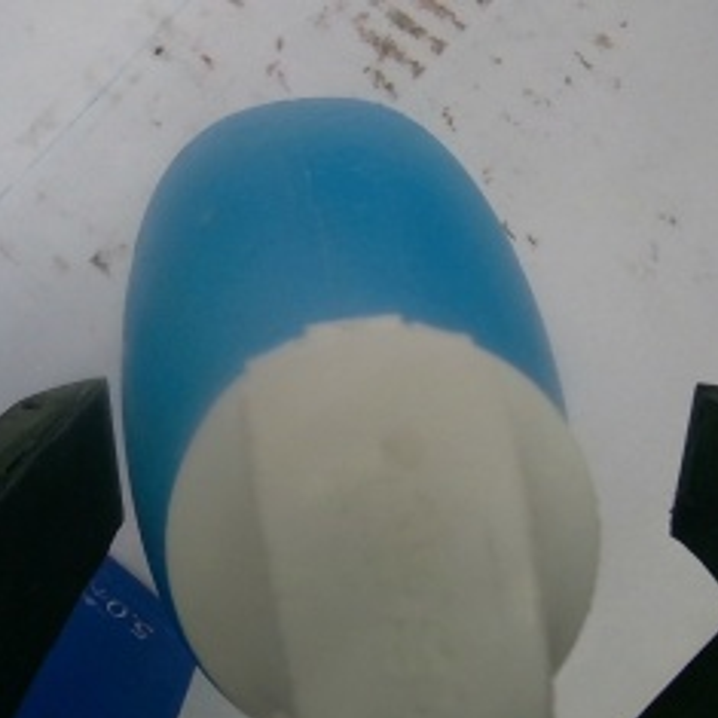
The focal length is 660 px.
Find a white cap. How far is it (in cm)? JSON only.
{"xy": [386, 527], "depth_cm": 4.2}
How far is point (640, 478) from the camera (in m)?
0.242
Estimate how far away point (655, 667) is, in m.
0.246
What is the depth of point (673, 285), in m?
0.240
